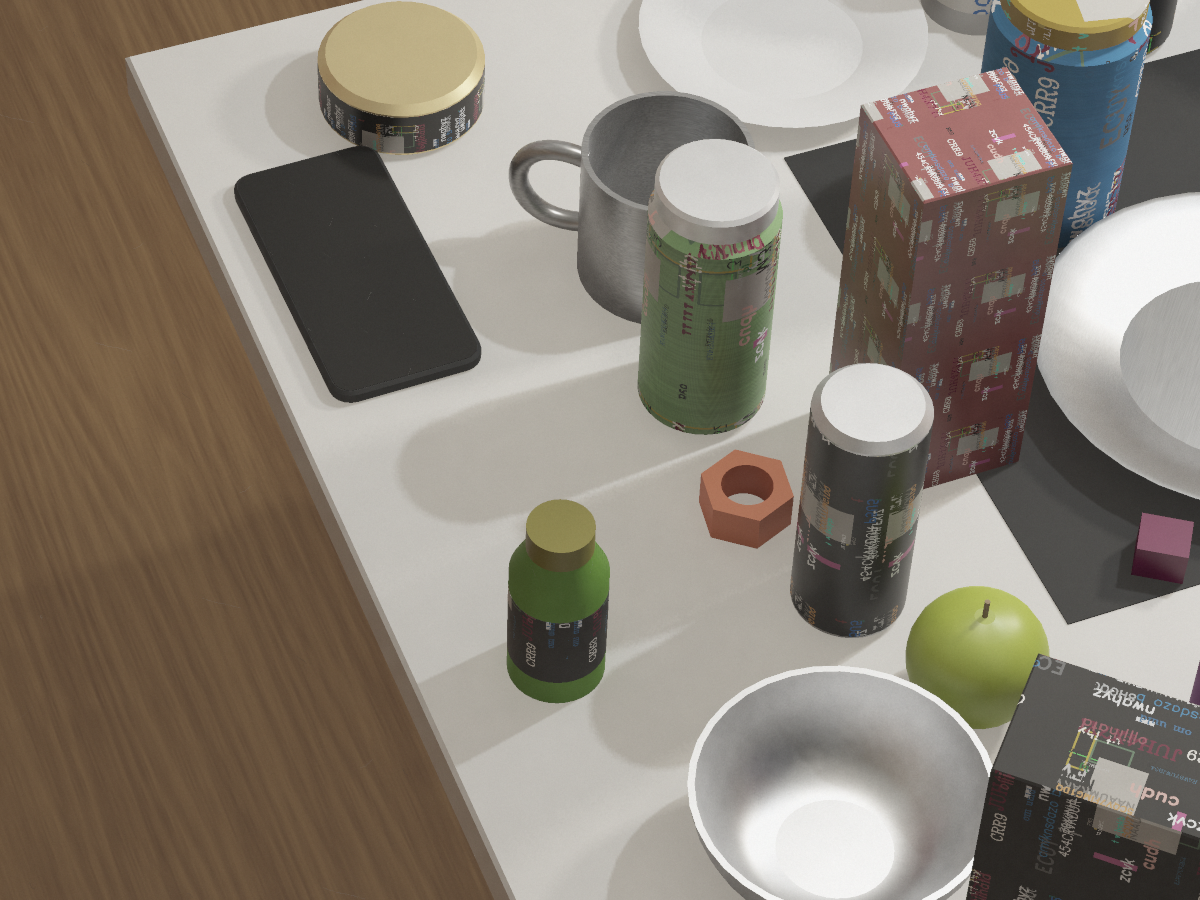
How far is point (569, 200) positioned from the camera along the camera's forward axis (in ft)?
5.938

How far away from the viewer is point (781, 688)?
155.9 centimetres

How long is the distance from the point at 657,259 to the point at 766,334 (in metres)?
0.073

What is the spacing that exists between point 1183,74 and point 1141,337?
197 millimetres

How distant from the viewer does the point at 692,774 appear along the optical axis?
4.990ft

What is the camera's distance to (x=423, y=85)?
71.29 inches

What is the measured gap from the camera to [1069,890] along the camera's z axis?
137.1cm

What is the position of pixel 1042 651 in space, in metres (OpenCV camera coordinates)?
(0.193, 0.088, 1.574)

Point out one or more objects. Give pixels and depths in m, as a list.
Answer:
- box [954,258]: 1.571 m
- bottle [558,605]: 1.552 m

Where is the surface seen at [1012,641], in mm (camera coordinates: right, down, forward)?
(179, 83, 1564)

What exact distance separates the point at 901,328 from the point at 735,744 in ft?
0.660

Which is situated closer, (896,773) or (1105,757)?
(1105,757)

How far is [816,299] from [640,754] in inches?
11.49

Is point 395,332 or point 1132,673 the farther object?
point 395,332

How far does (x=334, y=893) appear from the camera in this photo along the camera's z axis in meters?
2.385

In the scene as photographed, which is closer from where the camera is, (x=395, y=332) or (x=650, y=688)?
(x=650, y=688)

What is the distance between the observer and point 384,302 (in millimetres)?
1749

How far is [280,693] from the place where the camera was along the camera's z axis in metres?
2.492
